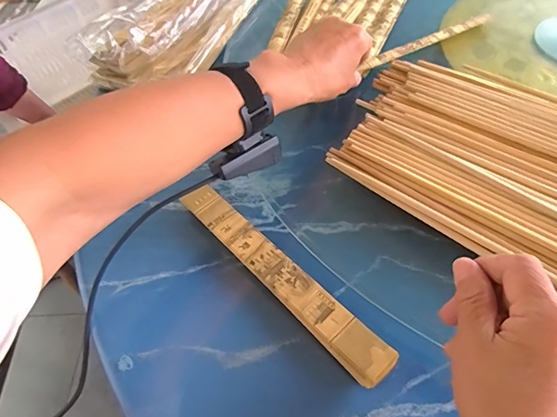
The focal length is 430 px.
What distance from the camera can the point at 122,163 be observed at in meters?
0.31

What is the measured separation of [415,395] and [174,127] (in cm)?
28.8

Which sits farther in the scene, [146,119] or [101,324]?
[101,324]

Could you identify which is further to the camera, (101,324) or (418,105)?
(418,105)

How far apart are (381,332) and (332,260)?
0.08m

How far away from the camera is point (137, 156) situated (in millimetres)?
317

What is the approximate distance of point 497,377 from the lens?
8.95 inches

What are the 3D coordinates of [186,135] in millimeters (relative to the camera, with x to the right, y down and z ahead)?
(-71, -57, 342)

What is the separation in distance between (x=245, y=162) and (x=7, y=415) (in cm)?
103.0

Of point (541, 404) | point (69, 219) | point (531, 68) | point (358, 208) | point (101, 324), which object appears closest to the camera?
point (541, 404)

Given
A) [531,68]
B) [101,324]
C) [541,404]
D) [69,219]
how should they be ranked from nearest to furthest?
[541,404]
[69,219]
[101,324]
[531,68]

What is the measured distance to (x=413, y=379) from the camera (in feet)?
1.17

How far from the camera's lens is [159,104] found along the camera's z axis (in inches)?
13.14

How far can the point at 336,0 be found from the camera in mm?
654

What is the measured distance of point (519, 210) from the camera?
39.6 centimetres

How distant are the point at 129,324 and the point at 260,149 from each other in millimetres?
213

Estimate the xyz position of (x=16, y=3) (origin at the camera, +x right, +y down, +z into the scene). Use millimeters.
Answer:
(-590, -465, 1003)

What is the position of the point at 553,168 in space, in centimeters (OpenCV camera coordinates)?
(27.4, -4.0, 41.8)

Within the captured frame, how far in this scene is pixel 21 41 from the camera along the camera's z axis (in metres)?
1.02

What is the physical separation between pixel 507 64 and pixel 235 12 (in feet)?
1.28

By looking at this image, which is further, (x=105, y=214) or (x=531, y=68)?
(x=531, y=68)

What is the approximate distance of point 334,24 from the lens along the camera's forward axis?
45.0cm

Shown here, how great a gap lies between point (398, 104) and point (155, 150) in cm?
28.8
